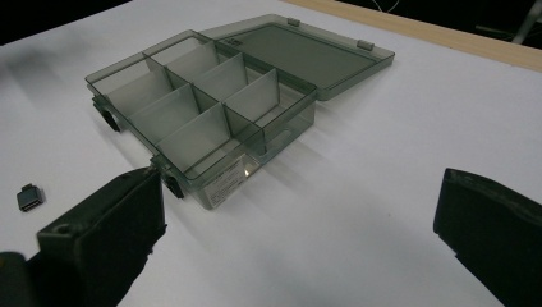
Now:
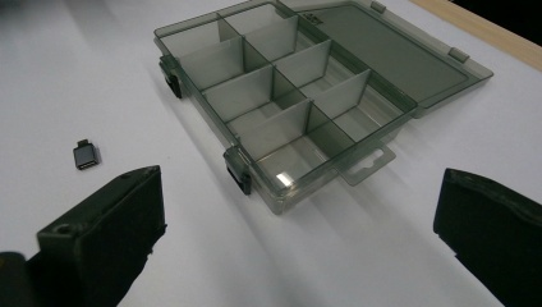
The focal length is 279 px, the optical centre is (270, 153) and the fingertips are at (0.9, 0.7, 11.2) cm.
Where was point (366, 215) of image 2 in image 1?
[292, 193]
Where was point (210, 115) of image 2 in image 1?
[136, 135]
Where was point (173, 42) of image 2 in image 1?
[104, 85]
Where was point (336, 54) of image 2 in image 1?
[251, 64]
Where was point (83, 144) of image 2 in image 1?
[27, 188]
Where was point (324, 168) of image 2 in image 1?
[235, 154]
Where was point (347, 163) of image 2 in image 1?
[259, 147]
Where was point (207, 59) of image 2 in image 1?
[137, 92]
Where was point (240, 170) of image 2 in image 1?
[164, 174]
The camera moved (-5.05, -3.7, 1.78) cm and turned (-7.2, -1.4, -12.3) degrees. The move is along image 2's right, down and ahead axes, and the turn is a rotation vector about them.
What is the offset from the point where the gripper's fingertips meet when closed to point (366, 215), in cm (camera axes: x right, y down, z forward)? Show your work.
In image 1: (292, 193)
Lens distortion: small
With the camera's turn undone = (292, 193) rotated by (7.2, 1.4, 12.3) degrees = (293, 162)
Disparity in x = 293 - 366 = -73 px
Pixels from centre = 293 - 270 = 23 px
Depth = (focal length · move right - pixels from centre · move ahead) / disparity = (279 · (-5.05) - 23 · 1.78) / (-73) = (-1408.95 - 40.94) / (-73) = -1449.89 / (-73) = 19.9 cm
Right of the camera = (x - centre x) · depth / focal length = (366 - 270) · 19.9 / 279 = 6.8 cm
Down from the camera = (y - centre y) · depth / focal length = (215 - 153) · 19.9 / 279 = 4.4 cm
From the fingertips = (right, down, depth) - fingertips = (6.8, 4.4, 19.9) - (0.9, 0.7, 11.2) = (5.9, 3.7, 8.7) cm
If I closed now, would that point be between the fingertips? no
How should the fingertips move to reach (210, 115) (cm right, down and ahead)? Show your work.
In image 1: (136, 135)
Lens distortion: small
With the camera's turn undone = (136, 135) rotated by (7.2, 1.4, 12.3) degrees = (152, 72)
Disparity in x = 152 - 210 = -58 px
Pixels from centre = 152 - 270 = -118 px
Depth = (focal length · move right - pixels from centre · move ahead) / disparity = (279 · (-5.05) - (-118) · 1.78) / (-58) = (-1408.95 - (-210.04)) / (-58) = -1198.91 / (-58) = 20.7 cm
Right of the camera = (x - centre x) · depth / focal length = (210 - 270) · 20.7 / 279 = -4.5 cm
Down from the camera = (y - centre y) · depth / focal length = (115 - 153) · 20.7 / 279 = -2.8 cm
From the fingertips = (right, down, depth) - fingertips = (-4.5, -2.8, 20.7) - (0.9, 0.7, 11.2) = (-5.4, -3.5, 9.5) cm
If I closed now, would that point be between the fingertips? no
